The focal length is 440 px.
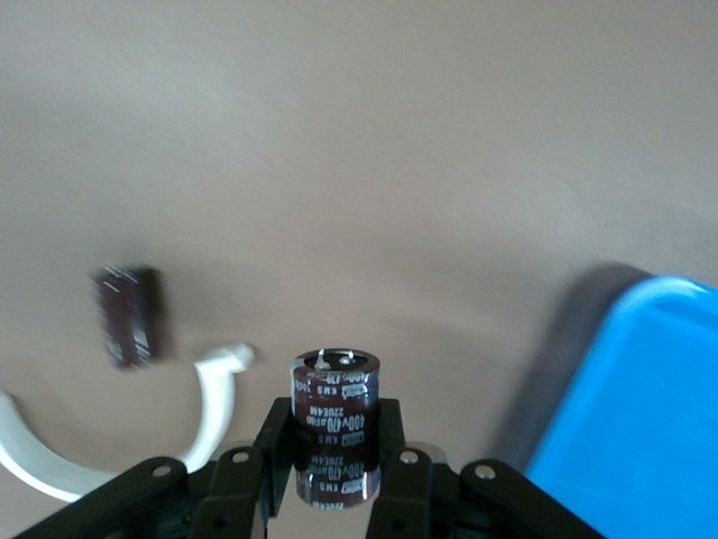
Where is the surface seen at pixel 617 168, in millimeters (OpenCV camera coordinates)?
(163, -67, 276)

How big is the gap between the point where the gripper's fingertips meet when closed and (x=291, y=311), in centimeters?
13.8

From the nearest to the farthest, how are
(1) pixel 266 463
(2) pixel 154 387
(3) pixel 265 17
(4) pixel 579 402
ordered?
(1) pixel 266 463, (3) pixel 265 17, (4) pixel 579 402, (2) pixel 154 387

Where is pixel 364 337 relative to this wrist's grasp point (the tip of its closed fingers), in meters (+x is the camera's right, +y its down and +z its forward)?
(0.011, -0.019, 0.132)

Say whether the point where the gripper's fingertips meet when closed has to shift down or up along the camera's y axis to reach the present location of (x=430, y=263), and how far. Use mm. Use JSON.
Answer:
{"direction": "up", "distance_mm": 69}

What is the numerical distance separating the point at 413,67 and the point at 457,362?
0.193m

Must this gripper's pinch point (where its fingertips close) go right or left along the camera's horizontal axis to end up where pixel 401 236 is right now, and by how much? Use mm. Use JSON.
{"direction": "right", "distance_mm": 35}

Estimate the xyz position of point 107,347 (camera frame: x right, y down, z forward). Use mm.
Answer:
(-174, 50, 295)

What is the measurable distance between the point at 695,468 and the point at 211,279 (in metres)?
0.377

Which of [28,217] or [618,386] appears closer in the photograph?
[28,217]

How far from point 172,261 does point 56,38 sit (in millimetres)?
144

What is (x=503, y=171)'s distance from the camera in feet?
0.902

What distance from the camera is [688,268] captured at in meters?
0.291

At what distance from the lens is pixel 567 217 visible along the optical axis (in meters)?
0.282

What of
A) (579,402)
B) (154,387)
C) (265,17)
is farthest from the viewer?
(154,387)

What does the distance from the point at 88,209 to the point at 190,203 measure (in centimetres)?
6.5

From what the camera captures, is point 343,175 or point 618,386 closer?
point 343,175

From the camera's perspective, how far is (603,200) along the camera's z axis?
0.920 ft

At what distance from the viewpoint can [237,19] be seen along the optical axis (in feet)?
0.830

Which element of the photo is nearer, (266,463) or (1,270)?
(266,463)

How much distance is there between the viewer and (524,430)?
314 mm

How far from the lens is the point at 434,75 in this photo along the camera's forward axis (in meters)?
0.262

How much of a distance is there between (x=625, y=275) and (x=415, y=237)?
145mm

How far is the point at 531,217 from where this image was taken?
11.09 inches

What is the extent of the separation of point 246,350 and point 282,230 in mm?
84

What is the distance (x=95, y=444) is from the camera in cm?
30.9

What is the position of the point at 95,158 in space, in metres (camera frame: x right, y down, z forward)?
(-0.166, -0.072, 0.268)
